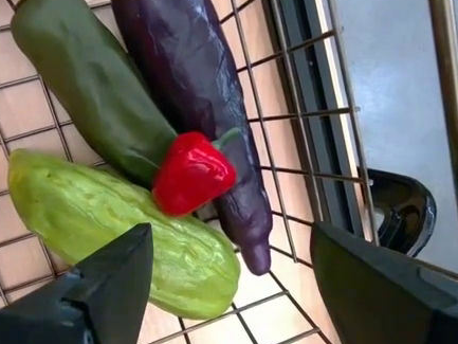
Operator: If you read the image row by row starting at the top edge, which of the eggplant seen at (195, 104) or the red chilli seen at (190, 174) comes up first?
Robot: the eggplant
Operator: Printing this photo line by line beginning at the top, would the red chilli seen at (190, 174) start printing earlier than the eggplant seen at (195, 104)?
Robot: no
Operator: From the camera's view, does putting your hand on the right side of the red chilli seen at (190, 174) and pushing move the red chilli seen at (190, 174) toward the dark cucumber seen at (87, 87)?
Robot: yes
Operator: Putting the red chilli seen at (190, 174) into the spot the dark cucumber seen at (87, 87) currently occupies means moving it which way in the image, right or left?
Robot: left
